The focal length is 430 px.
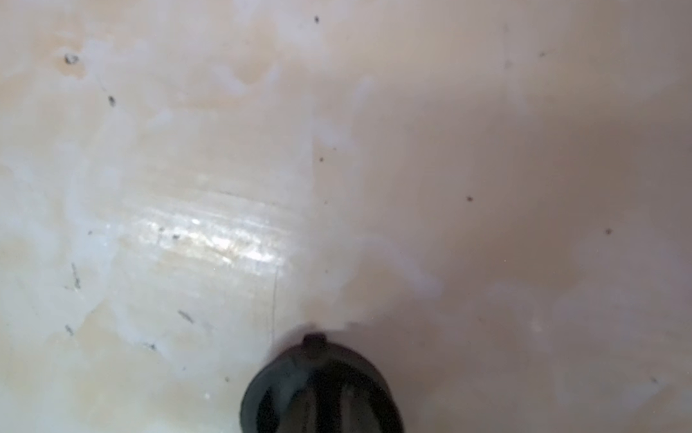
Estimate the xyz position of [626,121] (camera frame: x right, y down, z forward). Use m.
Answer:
(0.050, -0.016, 0.079)

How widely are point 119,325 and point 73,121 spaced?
0.156 feet

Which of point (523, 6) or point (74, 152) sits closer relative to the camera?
point (523, 6)

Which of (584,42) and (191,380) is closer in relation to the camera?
(584,42)

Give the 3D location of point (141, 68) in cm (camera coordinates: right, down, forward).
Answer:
(-4.4, -3.0, 8.8)

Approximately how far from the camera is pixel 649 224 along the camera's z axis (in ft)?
0.277

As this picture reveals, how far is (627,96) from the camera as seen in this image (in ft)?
0.256

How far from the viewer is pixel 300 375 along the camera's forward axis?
97mm

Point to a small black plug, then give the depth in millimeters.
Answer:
[260,410], 100 millimeters

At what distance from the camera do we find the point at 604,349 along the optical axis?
0.305 ft

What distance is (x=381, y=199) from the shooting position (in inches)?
3.54

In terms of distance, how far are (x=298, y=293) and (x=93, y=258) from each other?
0.168 ft

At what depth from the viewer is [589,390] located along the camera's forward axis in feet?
0.315

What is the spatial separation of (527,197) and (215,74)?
67 millimetres

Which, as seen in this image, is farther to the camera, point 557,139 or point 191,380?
point 191,380

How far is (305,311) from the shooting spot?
0.328 ft

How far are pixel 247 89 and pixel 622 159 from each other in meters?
0.073

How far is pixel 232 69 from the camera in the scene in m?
0.086
